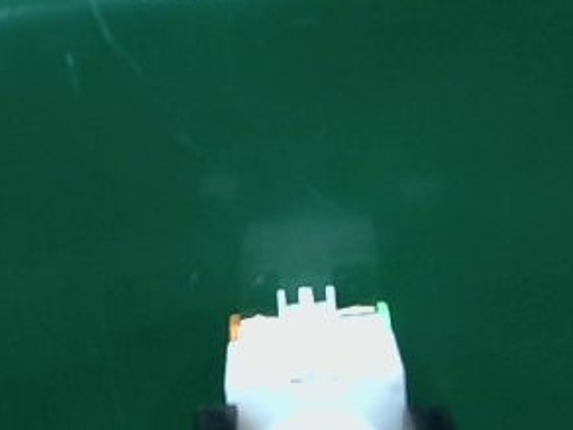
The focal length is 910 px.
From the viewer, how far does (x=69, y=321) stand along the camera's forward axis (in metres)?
0.19

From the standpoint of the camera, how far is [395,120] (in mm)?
170

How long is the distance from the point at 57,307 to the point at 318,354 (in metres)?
0.06

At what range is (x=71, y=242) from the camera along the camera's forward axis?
0.590 ft

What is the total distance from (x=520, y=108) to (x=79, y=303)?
0.09 meters

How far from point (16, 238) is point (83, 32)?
44 millimetres

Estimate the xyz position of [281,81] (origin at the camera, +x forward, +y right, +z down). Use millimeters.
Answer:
(168, -1, -25)

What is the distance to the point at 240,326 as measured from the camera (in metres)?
0.18

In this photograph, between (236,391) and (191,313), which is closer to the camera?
(236,391)

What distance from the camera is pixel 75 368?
18.9 centimetres

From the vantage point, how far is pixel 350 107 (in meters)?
0.17

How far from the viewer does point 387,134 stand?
170mm

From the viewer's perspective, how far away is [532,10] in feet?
0.54

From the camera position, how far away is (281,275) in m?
0.18

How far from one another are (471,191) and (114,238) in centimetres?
7.0

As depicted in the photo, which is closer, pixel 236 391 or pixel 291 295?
pixel 236 391

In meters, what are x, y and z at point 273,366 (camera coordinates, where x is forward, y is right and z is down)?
(0.161, -0.002, 0.026)

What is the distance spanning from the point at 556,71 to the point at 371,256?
49 millimetres

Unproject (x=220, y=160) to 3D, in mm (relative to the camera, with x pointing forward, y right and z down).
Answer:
(173, -13, -10)
